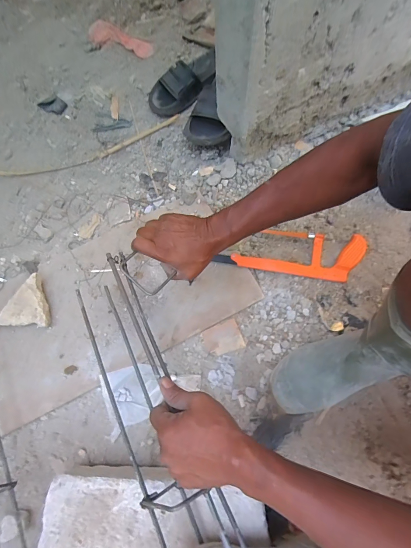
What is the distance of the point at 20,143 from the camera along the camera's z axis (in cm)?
78.0

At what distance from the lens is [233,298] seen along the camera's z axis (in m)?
0.610

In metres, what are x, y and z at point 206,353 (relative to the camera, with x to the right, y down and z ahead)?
(0.002, 0.160, 0.581)

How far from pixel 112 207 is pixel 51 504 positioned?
0.593 metres

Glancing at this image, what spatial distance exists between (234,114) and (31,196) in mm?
538

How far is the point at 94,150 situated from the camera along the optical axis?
2.545 feet

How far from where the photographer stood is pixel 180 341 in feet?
1.950

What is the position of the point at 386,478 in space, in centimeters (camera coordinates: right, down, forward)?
(29.2, 32.9, 46.6)

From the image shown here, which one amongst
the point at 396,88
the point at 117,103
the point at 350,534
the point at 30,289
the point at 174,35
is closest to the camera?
the point at 350,534

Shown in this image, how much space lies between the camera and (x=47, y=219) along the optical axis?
716 mm

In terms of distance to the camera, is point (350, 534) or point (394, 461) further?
point (394, 461)

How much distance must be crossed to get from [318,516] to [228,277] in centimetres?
42.5

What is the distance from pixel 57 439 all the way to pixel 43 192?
1.868 feet

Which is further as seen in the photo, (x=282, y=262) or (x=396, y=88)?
(x=396, y=88)

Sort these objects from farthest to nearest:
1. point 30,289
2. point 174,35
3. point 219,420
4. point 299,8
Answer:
point 174,35, point 30,289, point 299,8, point 219,420

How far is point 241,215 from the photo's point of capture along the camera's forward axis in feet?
1.363

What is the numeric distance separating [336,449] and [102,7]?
4.548ft

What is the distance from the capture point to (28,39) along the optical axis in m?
0.919

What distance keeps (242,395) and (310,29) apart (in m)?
0.622

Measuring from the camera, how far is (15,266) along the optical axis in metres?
0.676

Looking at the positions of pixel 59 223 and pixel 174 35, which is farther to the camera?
pixel 174 35

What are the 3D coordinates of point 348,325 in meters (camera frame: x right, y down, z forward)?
(0.278, 0.101, 0.563)

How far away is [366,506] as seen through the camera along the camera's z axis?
10.05 inches
